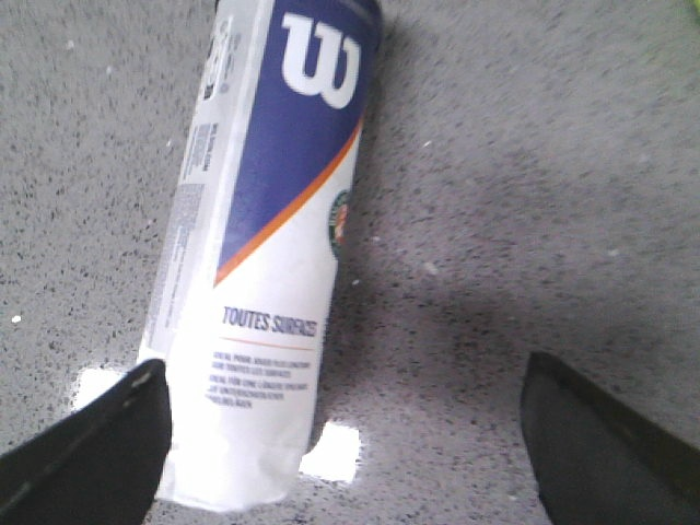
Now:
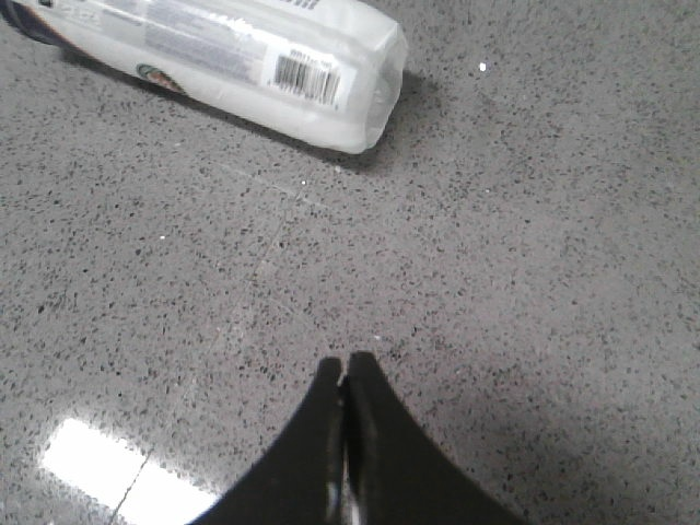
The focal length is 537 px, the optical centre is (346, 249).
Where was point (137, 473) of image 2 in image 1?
out of view
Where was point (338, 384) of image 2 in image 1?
on the gripper
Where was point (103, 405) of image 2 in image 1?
out of view
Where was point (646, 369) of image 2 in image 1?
hidden
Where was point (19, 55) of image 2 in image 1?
out of view
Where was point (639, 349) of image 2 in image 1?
hidden
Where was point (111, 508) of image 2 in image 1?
out of view
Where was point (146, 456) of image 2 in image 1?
out of view
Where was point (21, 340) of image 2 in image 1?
out of view
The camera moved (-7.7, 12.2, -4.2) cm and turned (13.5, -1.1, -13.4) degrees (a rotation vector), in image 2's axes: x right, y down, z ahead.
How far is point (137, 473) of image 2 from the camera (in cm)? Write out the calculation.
In image 1: out of view, so can't triangulate
Depth ≈ 24.2 cm
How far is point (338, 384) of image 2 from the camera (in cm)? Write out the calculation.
In image 1: it moves with the camera, so can't triangulate
Depth ≈ 9.9 cm
